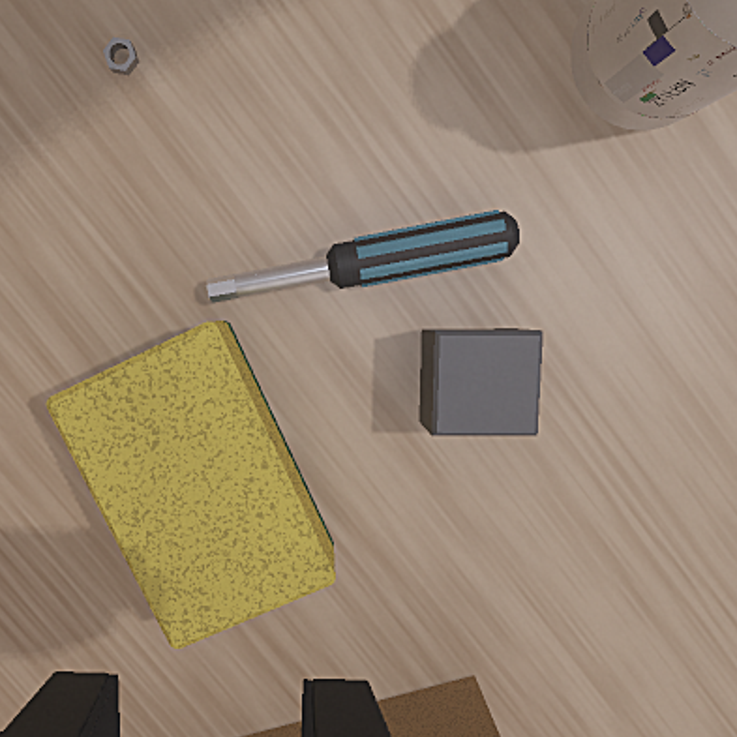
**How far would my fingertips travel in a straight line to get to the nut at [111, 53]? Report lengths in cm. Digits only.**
21.6

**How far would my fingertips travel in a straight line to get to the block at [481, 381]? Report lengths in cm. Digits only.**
14.3

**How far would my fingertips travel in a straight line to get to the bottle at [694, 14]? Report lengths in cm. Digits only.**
18.5

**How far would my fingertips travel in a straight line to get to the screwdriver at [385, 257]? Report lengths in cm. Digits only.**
16.3

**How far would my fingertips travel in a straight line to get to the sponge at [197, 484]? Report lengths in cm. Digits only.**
11.8

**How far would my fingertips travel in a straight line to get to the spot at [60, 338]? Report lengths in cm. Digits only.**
17.9

